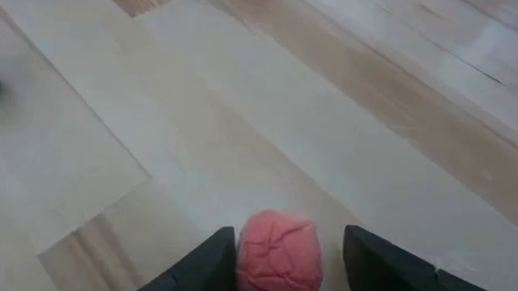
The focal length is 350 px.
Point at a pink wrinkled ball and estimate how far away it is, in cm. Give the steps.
Position in the image: (279, 265)
Edges: (237, 266), (321, 266)
Size in the image = 321 − 237 = 84 px
Real size ≈ 2.3 cm
Depth = focal length × real size / size in the image = 350 × 2.3 / 84 = 9.6 cm
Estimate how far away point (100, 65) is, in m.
0.150
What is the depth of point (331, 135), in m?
0.142
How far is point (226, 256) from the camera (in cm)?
8.6
